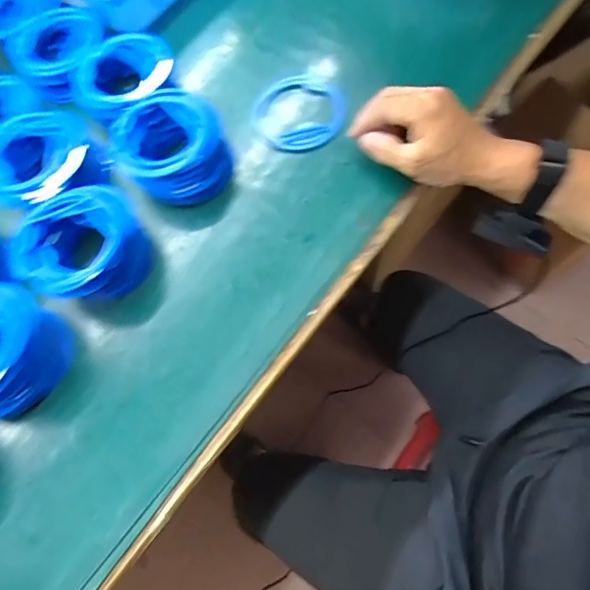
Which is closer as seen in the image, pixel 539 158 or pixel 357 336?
pixel 539 158

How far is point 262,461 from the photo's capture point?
103.6 cm

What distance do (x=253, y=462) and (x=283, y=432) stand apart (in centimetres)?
10.2

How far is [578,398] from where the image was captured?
485 mm

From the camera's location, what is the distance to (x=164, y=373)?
0.396 metres

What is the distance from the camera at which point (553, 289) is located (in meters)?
1.155

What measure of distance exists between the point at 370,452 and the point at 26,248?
2.971 feet

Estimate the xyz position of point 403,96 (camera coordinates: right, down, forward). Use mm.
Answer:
(97, -179, 398)

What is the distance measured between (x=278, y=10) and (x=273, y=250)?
0.330 meters

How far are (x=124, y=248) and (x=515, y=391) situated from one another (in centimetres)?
47.7

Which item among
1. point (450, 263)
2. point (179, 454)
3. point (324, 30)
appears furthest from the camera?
point (450, 263)

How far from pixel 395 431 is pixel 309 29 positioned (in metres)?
0.877

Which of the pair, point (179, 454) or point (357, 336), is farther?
point (357, 336)

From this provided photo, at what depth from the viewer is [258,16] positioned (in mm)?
539

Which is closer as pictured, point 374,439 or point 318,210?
point 318,210

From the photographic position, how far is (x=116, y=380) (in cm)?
40.2

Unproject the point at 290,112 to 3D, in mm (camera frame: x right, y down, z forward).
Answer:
(-4, -198, 479)

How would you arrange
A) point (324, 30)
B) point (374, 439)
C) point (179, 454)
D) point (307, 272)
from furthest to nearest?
point (374, 439)
point (324, 30)
point (307, 272)
point (179, 454)

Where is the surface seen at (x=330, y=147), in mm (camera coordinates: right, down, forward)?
(37, -155, 463)

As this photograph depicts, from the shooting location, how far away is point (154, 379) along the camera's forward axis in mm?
396

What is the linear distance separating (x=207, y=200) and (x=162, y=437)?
0.759 ft

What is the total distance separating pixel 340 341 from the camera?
1.138 metres

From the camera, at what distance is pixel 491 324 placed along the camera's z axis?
23.65 inches
